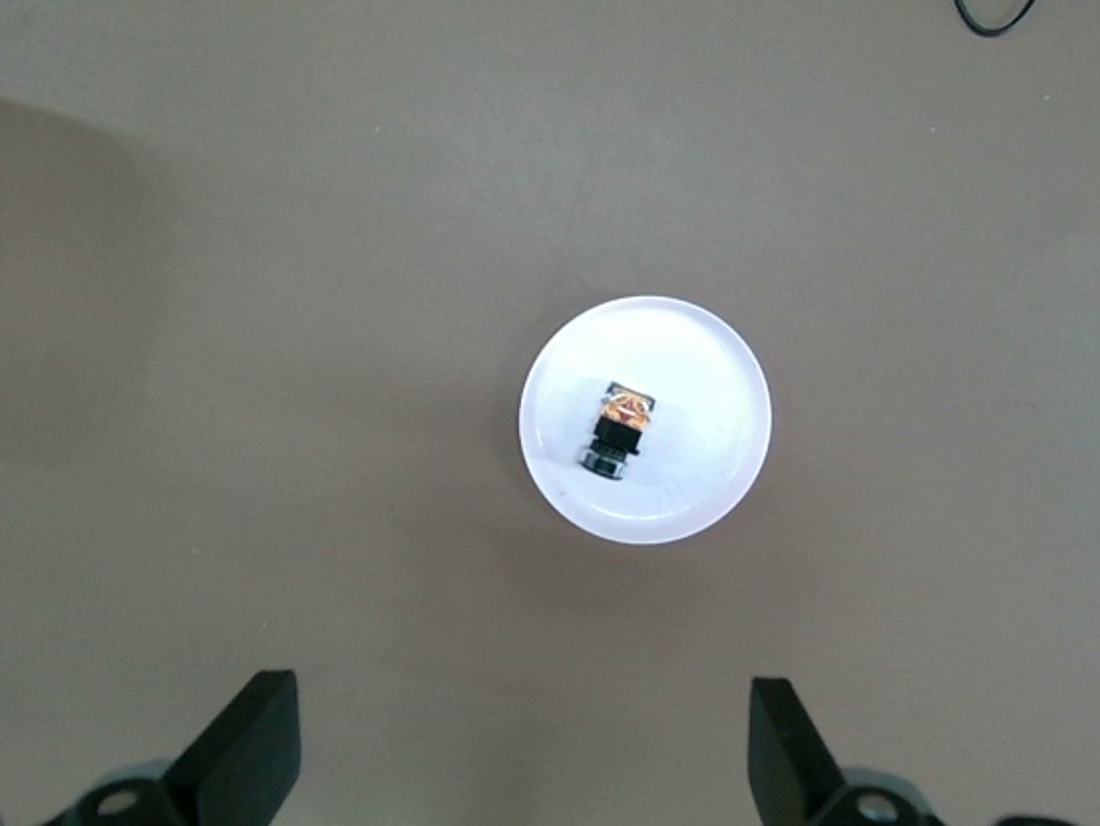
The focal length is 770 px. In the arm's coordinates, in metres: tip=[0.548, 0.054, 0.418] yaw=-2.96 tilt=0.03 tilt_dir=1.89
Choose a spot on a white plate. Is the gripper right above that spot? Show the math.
White plate: at (705, 365)
Going straight down, the gripper lands at: (559, 414)
Offset right in the image ≈ 0.108 m
Offset up in the image ≈ 0.035 m
Image right, in the arm's axes = (cos(yaw), sin(yaw)) = (cos(-2.96), sin(-2.96)) = (-0.984, -0.181)
Image up, in the arm's axes = (-sin(yaw), cos(yaw)) = (0.181, -0.984)
Move = offset right * image right + offset up * image up = 0.108 * (-0.984, -0.181) + 0.035 * (0.181, -0.984) = (-0.100, -0.054) m
Target = tip + move = (0.548, 0.054) + (-0.100, -0.054) = (0.448, 0.000) m
Length of the move = sqrt((-0.100)^2 + (-0.054)^2) = 0.114 m
Lined up (within 0.02 m)? 0.114 >= 0.02, so no
